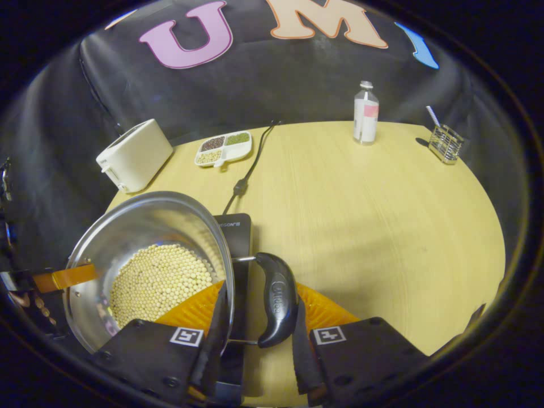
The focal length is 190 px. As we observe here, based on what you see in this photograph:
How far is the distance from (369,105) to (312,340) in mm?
467

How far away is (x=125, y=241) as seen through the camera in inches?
7.83

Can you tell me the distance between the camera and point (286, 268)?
0.126 metres

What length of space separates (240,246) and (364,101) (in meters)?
0.429

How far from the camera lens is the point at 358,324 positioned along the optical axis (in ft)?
0.213

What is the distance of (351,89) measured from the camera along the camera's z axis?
16.79 inches

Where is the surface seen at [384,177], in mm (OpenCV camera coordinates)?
(242, -66, 332)

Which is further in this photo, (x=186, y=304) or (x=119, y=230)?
(x=119, y=230)

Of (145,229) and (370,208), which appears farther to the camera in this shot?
(370,208)

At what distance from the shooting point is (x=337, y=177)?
34.8 cm

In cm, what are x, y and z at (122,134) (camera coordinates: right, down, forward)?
(-59.0, -33.2, 49.4)

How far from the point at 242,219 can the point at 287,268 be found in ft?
0.435

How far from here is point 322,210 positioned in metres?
0.299

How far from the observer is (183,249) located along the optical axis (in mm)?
205

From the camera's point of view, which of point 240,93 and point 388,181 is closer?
point 388,181

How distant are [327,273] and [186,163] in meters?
0.459

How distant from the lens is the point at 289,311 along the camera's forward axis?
9.7 cm

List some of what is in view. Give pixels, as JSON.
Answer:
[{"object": "small clear bottle", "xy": [366, 120]}, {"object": "black power cord", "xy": [248, 170]}, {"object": "wire holder", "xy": [446, 144]}]
